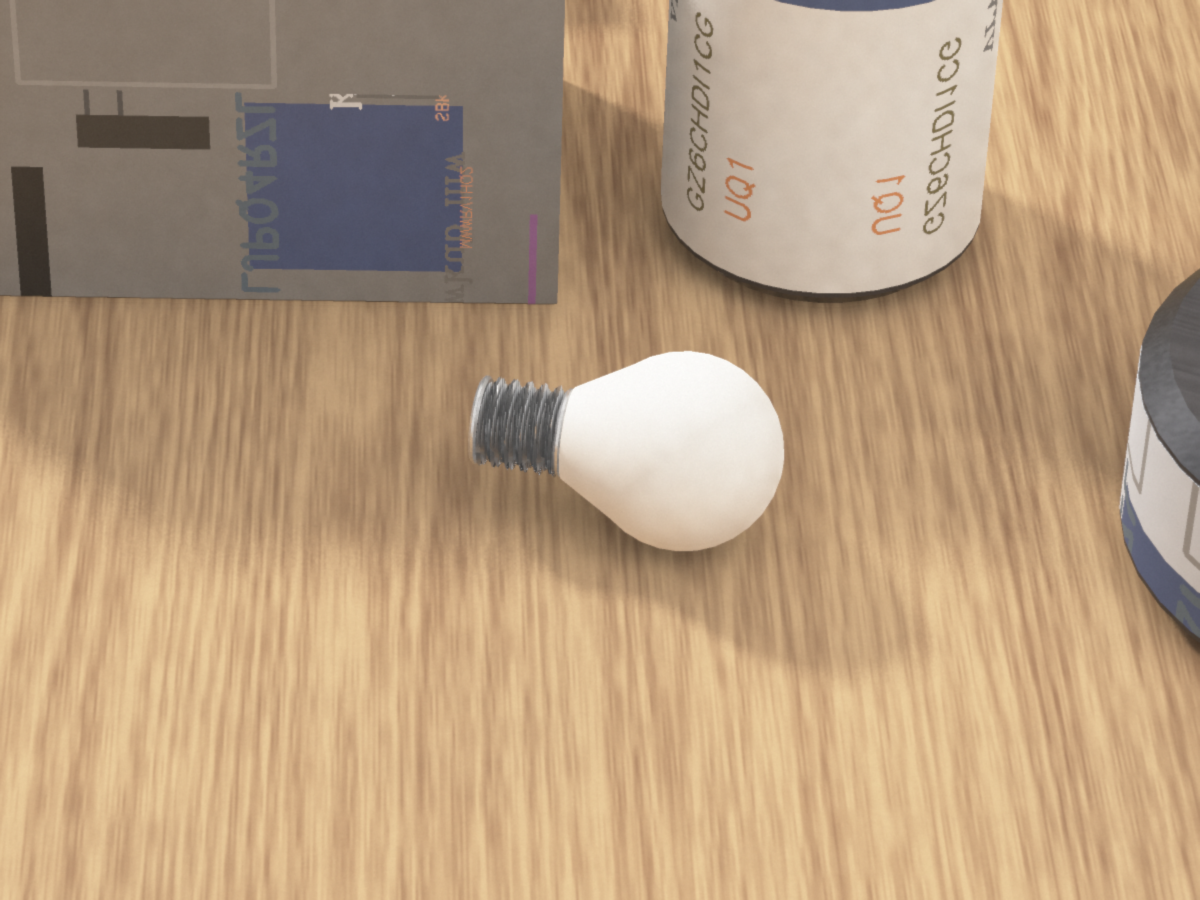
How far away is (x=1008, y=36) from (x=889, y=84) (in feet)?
0.33

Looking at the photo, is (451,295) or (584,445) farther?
(451,295)

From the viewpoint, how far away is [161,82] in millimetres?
633

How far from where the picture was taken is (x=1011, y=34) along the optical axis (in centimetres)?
72.9

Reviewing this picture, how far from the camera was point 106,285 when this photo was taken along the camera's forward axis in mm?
658

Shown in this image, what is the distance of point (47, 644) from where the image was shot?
594mm

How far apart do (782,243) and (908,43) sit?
0.137 ft

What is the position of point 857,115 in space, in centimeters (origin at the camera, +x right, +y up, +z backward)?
(4.0, 5.2, -63.7)

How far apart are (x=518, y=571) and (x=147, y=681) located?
0.06m

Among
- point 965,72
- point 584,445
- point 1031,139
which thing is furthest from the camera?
point 1031,139

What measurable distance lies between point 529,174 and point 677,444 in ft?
0.23

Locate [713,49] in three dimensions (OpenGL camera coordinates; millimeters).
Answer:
(18, 63, -640)

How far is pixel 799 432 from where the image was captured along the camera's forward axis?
638mm

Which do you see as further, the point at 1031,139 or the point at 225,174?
the point at 1031,139

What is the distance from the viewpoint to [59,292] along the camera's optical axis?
658mm

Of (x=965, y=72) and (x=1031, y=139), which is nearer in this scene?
(x=965, y=72)

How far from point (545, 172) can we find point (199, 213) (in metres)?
0.06

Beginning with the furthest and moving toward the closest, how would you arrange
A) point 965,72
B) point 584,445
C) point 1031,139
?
point 1031,139 → point 965,72 → point 584,445

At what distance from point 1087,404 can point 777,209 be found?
5.8 centimetres

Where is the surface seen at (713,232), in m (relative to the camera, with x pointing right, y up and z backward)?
(0.018, 0.035, -0.660)

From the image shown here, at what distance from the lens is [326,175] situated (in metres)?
0.65

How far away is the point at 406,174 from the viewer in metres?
0.65

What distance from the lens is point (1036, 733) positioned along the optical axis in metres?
0.58
